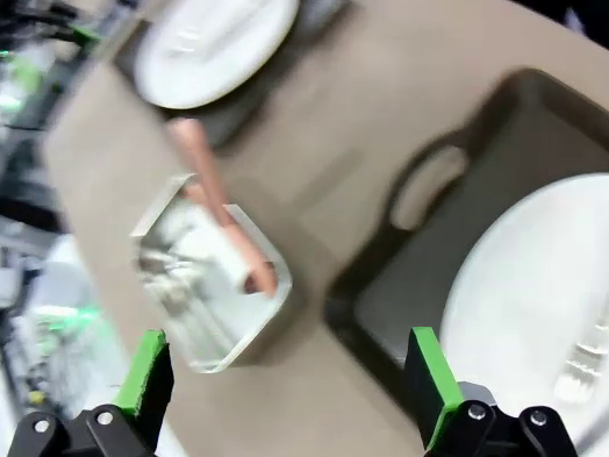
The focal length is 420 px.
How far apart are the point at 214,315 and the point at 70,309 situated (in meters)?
0.496

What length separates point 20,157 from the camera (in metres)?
1.564

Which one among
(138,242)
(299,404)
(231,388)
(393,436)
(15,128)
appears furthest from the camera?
(15,128)

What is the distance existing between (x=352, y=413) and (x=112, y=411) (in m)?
0.276

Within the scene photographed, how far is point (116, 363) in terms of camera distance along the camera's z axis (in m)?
0.688

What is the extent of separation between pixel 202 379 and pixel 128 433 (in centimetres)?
34.9

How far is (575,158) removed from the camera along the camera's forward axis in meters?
0.297

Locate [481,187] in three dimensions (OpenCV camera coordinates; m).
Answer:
(0.148, -0.034, 0.331)

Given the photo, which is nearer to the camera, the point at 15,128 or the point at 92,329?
the point at 92,329

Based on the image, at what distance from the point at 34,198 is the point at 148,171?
1.650 metres

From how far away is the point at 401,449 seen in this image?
0.986 ft

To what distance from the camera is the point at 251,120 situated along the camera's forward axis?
0.476 metres

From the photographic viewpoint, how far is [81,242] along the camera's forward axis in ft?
1.913

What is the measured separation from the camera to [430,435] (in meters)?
0.102

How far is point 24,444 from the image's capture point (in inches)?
2.91

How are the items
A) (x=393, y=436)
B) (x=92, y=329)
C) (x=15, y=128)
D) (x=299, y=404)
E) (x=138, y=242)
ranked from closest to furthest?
(x=393, y=436), (x=299, y=404), (x=138, y=242), (x=92, y=329), (x=15, y=128)

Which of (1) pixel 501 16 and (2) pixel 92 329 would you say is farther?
(2) pixel 92 329

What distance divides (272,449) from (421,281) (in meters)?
0.203

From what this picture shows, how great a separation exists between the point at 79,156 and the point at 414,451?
67.3 cm

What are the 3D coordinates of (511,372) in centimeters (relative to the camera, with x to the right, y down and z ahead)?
(15.1, 10.4, 26.9)

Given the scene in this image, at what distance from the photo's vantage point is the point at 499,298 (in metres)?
0.287

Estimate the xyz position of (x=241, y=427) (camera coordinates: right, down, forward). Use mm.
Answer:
(-61, 192, 375)

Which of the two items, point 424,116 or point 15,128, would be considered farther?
point 15,128
